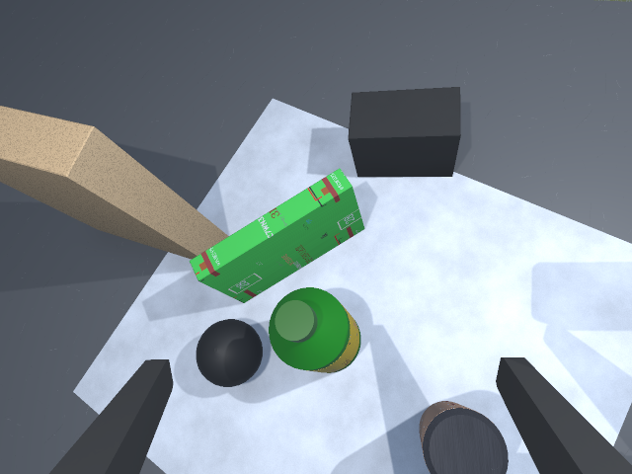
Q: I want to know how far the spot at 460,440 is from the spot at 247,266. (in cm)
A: 23
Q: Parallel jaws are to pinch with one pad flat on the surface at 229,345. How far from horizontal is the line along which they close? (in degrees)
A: 66
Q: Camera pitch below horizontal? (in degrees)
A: 67
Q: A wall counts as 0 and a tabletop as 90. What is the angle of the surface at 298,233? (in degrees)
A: 0
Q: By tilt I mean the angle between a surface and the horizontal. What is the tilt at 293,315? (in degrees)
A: 0
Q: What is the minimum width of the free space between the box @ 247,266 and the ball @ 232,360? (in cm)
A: 2
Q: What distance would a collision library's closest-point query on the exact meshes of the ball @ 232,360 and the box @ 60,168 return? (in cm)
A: 7
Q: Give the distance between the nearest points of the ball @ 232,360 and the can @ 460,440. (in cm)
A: 16
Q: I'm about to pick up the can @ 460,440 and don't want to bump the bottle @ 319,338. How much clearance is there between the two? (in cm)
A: 8
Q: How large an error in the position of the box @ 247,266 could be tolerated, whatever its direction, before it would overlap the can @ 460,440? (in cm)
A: 19
